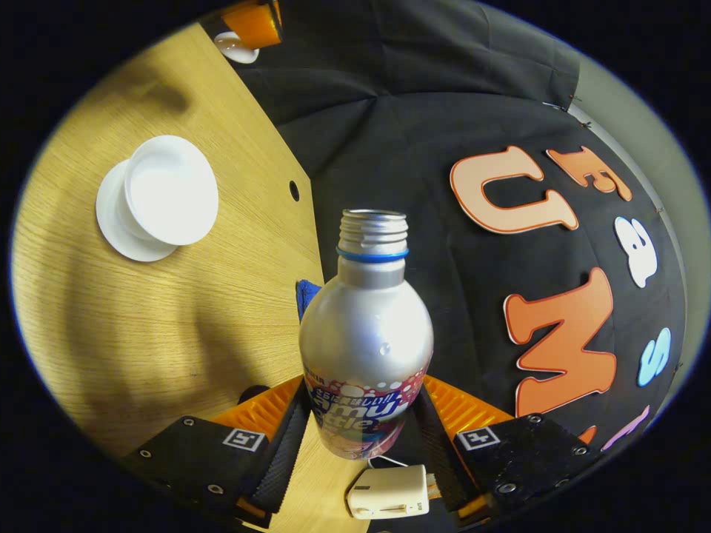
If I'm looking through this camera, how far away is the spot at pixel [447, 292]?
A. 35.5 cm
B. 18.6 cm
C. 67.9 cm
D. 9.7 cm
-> A.
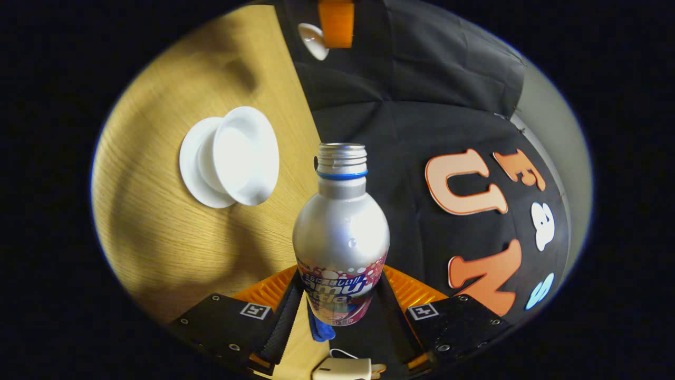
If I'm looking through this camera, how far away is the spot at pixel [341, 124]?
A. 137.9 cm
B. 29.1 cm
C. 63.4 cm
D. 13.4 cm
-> C.
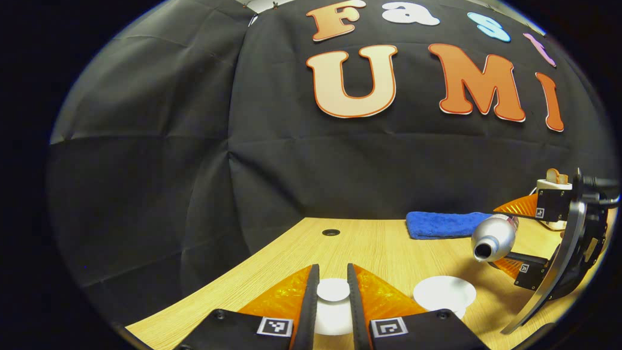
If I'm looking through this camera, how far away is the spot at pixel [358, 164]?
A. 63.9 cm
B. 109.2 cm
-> A.
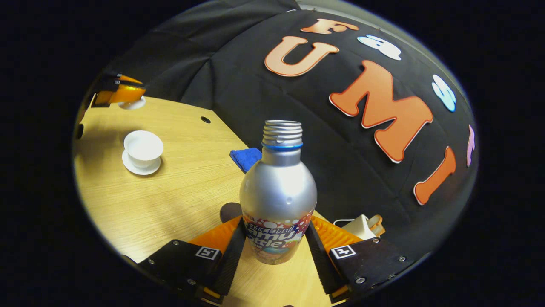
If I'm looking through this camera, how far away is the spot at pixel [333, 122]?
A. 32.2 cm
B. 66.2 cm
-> A.
